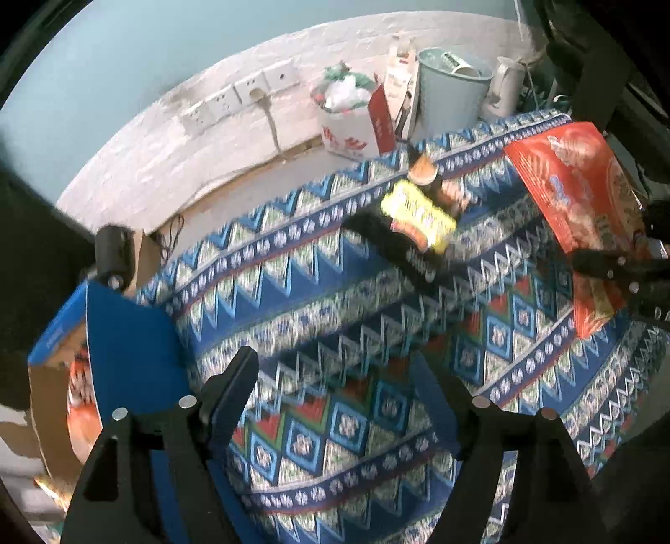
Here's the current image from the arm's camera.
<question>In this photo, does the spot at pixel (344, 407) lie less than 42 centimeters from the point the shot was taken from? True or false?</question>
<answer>true</answer>
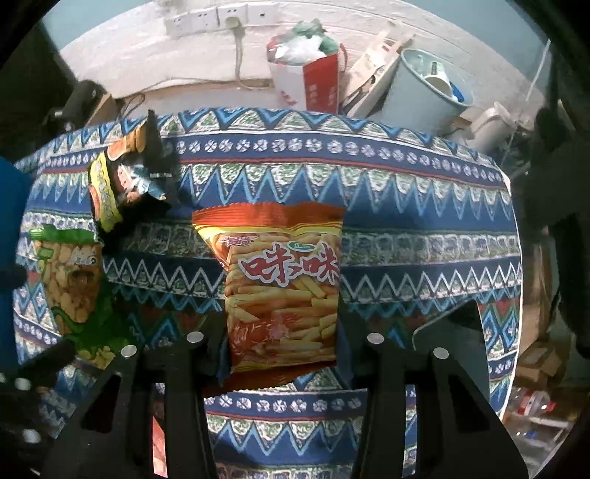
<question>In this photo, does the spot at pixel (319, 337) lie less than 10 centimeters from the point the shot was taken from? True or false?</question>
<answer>true</answer>
